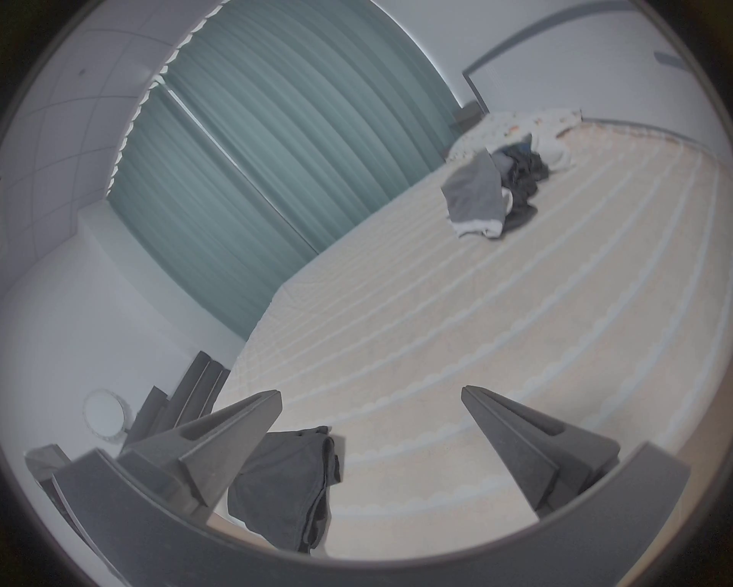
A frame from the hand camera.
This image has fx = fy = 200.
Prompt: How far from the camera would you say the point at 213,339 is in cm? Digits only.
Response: 198.7

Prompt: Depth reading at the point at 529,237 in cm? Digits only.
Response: 30.6

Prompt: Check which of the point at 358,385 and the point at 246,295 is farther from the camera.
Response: point at 246,295

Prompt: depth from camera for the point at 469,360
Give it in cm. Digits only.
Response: 24.7

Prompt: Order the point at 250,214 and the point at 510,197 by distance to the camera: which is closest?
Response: point at 510,197

